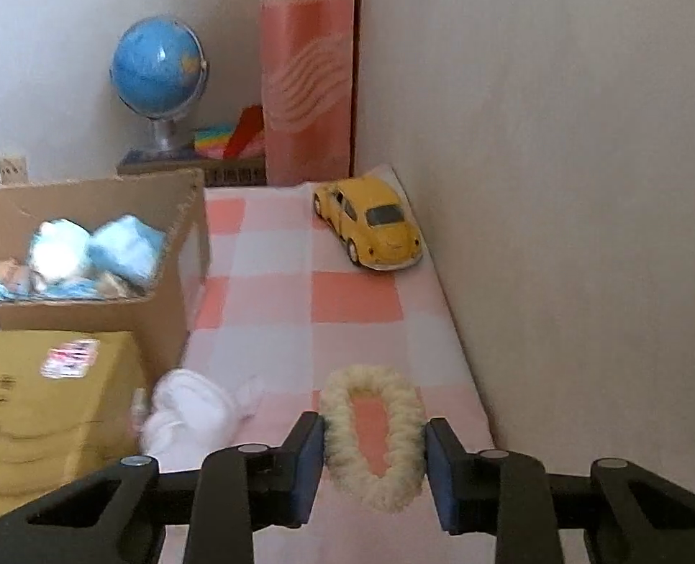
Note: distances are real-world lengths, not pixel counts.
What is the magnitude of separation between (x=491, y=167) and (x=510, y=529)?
0.706 ft

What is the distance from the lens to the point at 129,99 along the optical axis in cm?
99.6

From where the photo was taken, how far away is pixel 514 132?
223 millimetres

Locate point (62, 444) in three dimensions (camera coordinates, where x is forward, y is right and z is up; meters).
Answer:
(0.164, -0.101, -0.056)

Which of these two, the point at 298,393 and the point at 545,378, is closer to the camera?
the point at 545,378

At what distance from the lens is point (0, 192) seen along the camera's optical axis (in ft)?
1.080

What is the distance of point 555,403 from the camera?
0.189 meters

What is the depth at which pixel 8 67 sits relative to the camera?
3.451ft

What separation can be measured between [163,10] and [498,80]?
42.65 inches

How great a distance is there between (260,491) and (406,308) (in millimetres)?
247

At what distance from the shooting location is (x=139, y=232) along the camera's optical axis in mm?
280

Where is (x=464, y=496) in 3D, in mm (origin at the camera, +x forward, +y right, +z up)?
(91, 21, -39)

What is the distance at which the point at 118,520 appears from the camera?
68mm

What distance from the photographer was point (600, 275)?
6.21 inches

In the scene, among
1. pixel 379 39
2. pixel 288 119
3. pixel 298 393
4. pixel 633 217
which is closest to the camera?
pixel 633 217

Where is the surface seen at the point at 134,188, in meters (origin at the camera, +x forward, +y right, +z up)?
(0.334, -0.142, 0.063)

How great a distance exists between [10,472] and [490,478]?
0.157 metres

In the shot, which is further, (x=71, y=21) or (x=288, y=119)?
(x=71, y=21)

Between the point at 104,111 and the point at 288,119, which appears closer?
the point at 288,119

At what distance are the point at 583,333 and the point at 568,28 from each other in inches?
4.29

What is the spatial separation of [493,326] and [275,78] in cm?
65.2

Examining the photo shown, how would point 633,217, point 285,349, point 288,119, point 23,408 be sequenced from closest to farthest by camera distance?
point 633,217, point 23,408, point 285,349, point 288,119

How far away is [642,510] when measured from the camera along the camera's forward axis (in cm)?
7.4
